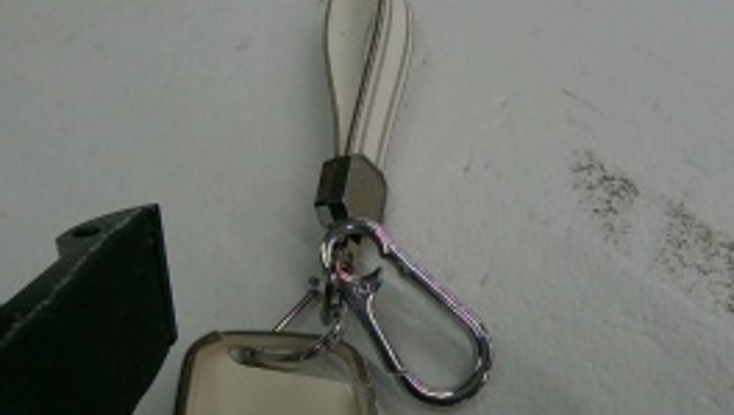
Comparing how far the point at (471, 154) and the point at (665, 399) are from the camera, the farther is the point at (471, 154).
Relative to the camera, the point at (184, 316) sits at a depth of 13.6 cm.
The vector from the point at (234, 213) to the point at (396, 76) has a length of 5.6 cm.
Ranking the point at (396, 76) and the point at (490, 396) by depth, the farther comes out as the point at (396, 76).
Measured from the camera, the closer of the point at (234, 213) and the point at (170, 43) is the point at (234, 213).
